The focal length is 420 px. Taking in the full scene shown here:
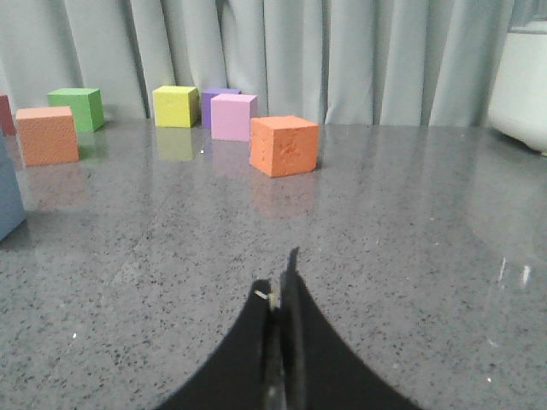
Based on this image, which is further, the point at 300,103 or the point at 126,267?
the point at 300,103

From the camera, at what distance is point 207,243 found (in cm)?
34.4

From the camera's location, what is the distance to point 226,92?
70.5cm

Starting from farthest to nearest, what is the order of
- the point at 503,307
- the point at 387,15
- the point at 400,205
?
the point at 387,15, the point at 400,205, the point at 503,307

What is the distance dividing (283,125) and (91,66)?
0.429m

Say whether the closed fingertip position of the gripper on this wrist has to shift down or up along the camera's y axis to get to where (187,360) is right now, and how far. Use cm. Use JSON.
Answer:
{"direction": "down", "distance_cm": 5.7}

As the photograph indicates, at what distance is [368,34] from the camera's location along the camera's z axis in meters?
0.703

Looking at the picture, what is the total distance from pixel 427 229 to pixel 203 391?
1.134ft

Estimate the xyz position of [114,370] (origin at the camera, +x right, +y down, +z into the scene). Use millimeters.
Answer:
(-82, 91, 221)

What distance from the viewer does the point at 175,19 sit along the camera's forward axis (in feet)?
2.364

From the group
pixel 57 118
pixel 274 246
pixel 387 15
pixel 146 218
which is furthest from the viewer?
pixel 387 15

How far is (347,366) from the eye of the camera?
0.238 ft

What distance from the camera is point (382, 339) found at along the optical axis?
0.245 m

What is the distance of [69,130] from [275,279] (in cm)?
35.5

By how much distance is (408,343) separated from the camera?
0.243m

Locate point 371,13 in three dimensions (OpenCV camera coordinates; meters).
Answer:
(0.164, -0.296, 0.691)

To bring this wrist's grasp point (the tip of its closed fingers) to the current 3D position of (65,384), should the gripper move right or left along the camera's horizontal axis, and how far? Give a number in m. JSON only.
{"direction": "left", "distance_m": 0.105}

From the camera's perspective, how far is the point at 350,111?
0.758 metres

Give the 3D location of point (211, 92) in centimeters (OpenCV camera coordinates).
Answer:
(-9.7, -16.8, 69.1)

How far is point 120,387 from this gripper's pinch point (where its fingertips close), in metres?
0.137

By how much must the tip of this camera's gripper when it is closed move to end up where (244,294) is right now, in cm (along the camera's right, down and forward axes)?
(-2.1, 3.5, 16.6)

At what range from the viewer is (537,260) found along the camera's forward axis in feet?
1.091

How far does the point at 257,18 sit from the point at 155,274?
1.753 feet

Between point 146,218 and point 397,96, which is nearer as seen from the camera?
point 146,218

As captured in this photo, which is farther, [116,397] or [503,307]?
[503,307]

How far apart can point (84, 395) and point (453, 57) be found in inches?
28.55

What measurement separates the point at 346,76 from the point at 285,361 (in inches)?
27.33
